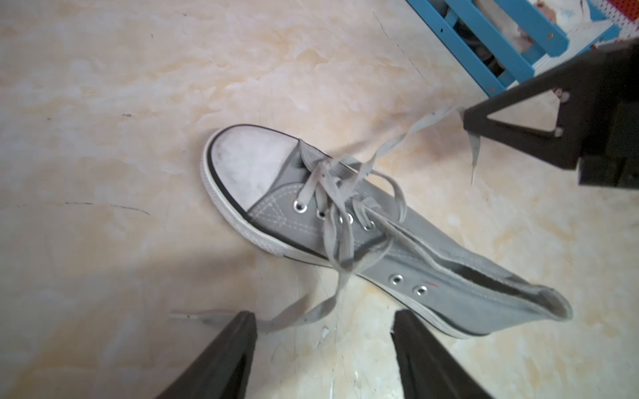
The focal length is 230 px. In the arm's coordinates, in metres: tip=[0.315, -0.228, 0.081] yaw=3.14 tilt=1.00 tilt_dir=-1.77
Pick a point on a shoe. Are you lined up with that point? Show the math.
Shoe: pixel (296, 198)
Spot straight below the gripper: (293, 326)
Offset right in the picture ≈ -0.010 m
Offset up in the picture ≈ 0.069 m
Picture right, in the arm's axes = (cos(yaw), sin(yaw)) = (cos(3.14), sin(3.14)) = (-1.000, 0.002)
Picture up, in the arm's axes = (-sin(yaw), cos(yaw)) = (-0.002, -1.000)
Move = offset right · picture right + offset up · picture up = -0.010 · (-1.000, 0.002) + 0.069 · (-0.002, -1.000) = (0.010, -0.069) m
Target = tip + move = (0.315, -0.228) + (0.010, -0.069) = (0.325, -0.297) m
Length of the move = √(0.010² + (-0.069)²) = 0.070 m
Lined up (within 0.02 m)? 0.070 ≥ 0.02, so no
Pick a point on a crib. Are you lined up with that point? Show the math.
Crib: pixel (555, 46)
Spot straight below the gripper: (293, 326)
Offset right in the picture ≈ 0.311 m
Offset up in the picture ≈ 0.301 m
Picture right, in the arm's axes = (cos(yaw), sin(yaw)) = (cos(3.14), sin(3.14)) = (-1.000, 0.002)
Picture up, in the arm's axes = (-sin(yaw), cos(yaw)) = (-0.002, -1.000)
Move = offset right · picture right + offset up · picture up = 0.311 · (-1.000, 0.002) + 0.301 · (-0.002, -1.000) = (-0.312, -0.300) m
Target = tip + move = (0.315, -0.228) + (-0.312, -0.300) = (0.003, -0.528) m
Length of the move = √((-0.312)² + (-0.300)²) = 0.433 m
Lined up (within 0.02 m)? 0.433 ≥ 0.02, so no
